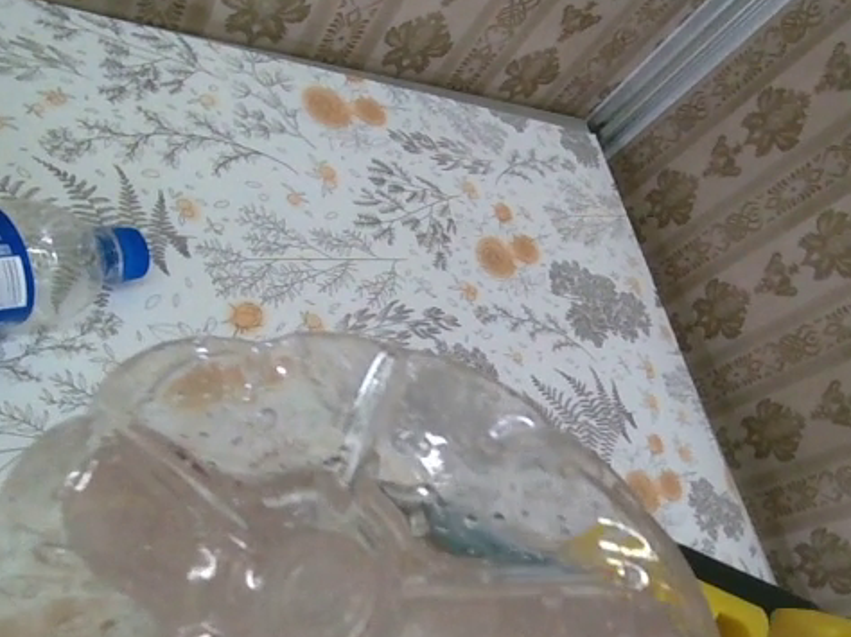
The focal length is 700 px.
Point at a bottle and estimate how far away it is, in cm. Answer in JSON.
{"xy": [15, 262], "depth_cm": 32.2}
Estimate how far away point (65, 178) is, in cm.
40.9
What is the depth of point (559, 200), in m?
0.69
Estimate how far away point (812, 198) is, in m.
0.67
